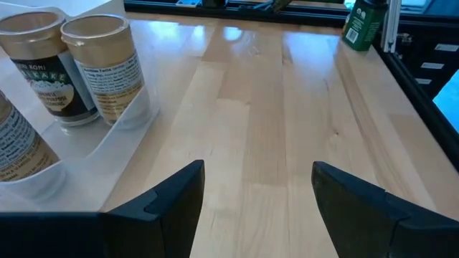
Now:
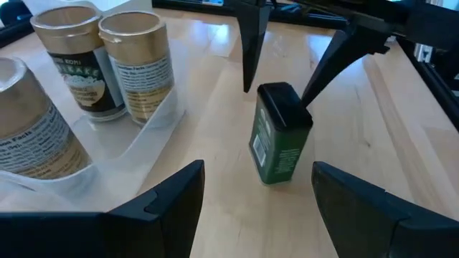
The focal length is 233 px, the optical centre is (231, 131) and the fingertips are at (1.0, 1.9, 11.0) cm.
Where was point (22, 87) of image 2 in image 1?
out of view
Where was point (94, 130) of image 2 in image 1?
[67, 135]
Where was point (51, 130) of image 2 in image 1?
[14, 134]
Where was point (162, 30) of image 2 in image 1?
[126, 32]
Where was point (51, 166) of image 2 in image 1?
[17, 171]
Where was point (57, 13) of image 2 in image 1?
[18, 19]
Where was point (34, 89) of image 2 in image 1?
out of view
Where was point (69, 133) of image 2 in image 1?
[36, 138]
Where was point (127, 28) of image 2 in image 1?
[89, 31]
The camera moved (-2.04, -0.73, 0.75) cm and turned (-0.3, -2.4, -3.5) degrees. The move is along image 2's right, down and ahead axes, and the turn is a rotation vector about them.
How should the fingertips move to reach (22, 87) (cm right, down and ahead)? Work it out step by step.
Same point in image 1: out of view, so can't triangulate
Depth by eye ≈ 14.5 cm
Right of the camera ≈ -13.2 cm
Down from the camera ≈ -2.8 cm
From the fingertips = (right, down, depth) − fingertips = (-13.2, -2.8, 14.5) − (1.0, 1.9, 11.0) = (-14.2, -4.7, 3.5) cm
If I closed now, would that point be between the fingertips? no
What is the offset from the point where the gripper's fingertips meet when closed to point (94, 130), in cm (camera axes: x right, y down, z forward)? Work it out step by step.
Same point in image 1: (67, 135)
Lens distortion: small
With the camera's turn undone = (67, 135) rotated by (0.3, 2.4, 3.5) degrees = (81, 124)
Shift in x = 81 − 94 = -13 px
Pixels from centre = 81 − 231 = -150 px
Depth = (focal length × move right − pixels from centre × move ahead) / shift = (233 × (-2.04) − (-150) × 0.75) / (-13) = (-475.32 − (-112.5)) / (-13) = -362.82 / (-13) = 27.9 cm
Right of the camera ≈ -16.6 cm
Down from the camera ≈ -0.1 cm
From the fingertips = (right, down, depth) − fingertips = (-16.6, -0.1, 27.9) − (1.0, 1.9, 11.0) = (-17.6, -2.0, 16.9) cm
If I closed now, would that point be between the fingertips? no
